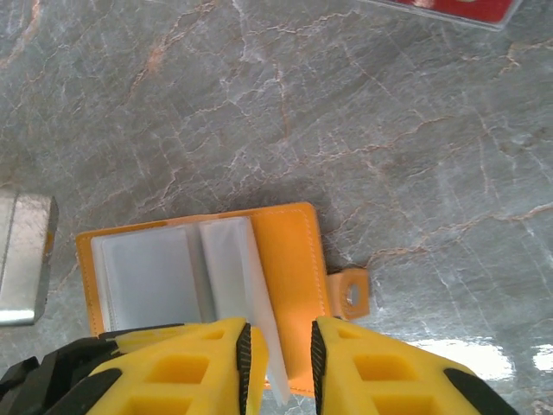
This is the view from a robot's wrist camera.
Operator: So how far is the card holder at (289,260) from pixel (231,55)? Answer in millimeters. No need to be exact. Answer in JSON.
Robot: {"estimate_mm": 121}
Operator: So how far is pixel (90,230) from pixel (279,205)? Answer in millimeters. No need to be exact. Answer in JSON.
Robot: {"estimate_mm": 146}
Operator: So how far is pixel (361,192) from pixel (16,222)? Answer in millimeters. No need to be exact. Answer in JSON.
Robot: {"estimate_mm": 144}
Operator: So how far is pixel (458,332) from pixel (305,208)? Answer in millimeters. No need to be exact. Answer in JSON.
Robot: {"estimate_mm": 97}
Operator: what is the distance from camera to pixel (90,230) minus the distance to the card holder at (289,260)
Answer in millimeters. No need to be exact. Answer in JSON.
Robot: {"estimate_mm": 57}
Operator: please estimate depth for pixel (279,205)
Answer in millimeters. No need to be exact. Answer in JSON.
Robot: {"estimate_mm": 190}
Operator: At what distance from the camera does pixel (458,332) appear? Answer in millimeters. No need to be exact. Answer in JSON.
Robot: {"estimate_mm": 164}
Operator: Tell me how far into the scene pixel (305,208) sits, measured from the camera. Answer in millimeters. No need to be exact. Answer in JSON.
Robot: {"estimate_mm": 176}
